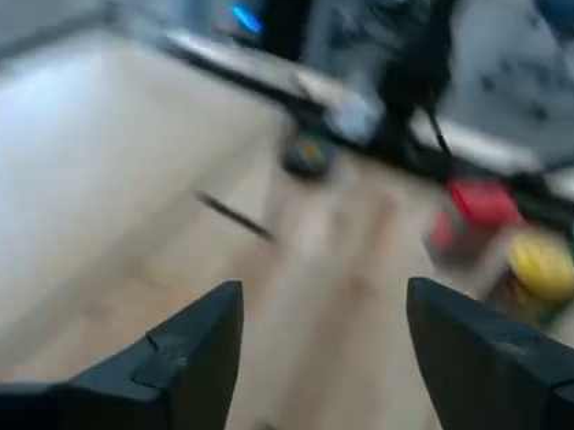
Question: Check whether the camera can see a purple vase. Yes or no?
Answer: no

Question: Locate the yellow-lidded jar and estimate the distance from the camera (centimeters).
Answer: (544, 262), 36.4cm

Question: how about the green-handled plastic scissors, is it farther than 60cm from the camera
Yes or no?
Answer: I'd need a view that shows the green-handled plastic scissors, and this one doesn't.

